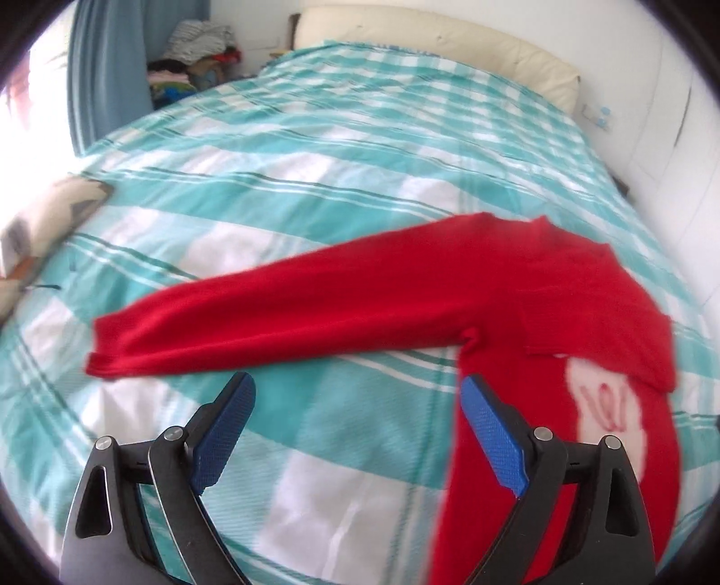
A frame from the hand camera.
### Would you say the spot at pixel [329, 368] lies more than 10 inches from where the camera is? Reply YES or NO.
NO

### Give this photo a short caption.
Folding a red top on a bed

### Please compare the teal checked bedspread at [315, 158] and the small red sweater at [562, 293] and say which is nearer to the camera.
the small red sweater

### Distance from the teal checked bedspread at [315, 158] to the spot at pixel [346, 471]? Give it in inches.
14.7 inches

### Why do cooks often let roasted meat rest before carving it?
Resting helps the meat keep more of its juices when it is cut.

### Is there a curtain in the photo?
Yes, a blue-grey curtain hangs at the left.

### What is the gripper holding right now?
Nothing, its jaws are open.

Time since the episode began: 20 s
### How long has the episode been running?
20 seconds

